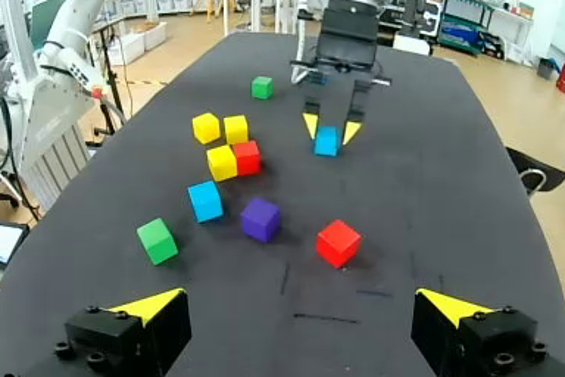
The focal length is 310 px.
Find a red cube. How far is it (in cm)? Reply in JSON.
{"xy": [337, 243], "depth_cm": 29.0}
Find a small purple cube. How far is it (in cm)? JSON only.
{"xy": [262, 217], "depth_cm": 30.5}
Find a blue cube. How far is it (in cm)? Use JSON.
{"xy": [203, 195], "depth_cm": 32.1}
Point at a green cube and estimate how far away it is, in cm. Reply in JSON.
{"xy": [158, 240], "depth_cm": 27.0}
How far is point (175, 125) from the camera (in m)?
0.470
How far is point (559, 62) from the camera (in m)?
3.367
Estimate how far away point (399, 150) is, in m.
0.446
